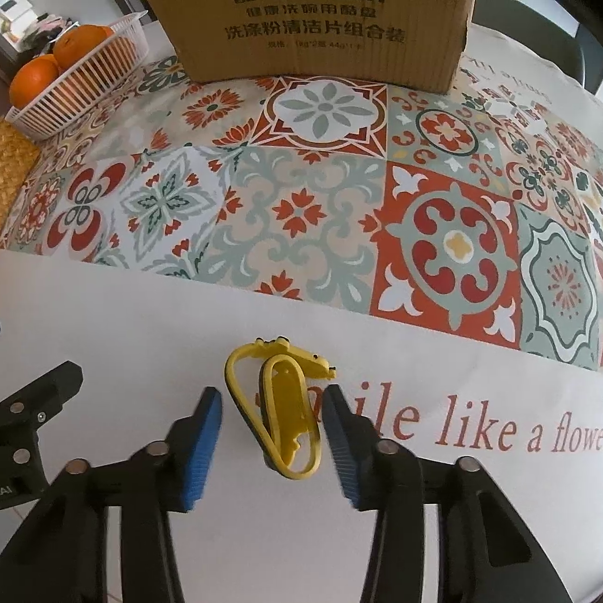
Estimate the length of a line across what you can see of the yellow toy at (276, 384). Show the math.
Actual size ≈ 5.0 cm
Opposite edges: (264, 458), (285, 339)
Apparent size = sqrt((285 - 264)^2 + (458 - 339)^2) = 121 px
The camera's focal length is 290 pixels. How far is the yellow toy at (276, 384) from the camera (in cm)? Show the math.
Depth = focal length * actual size / apparent size = 290 * 5.0 / 121 = 12.0 cm
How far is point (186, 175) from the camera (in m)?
0.173
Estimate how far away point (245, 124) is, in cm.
17.3
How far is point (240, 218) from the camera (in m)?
0.157
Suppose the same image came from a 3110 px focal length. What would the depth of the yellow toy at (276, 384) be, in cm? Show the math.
Depth = focal length * actual size / apparent size = 3110 * 5.0 / 121 = 128.5 cm
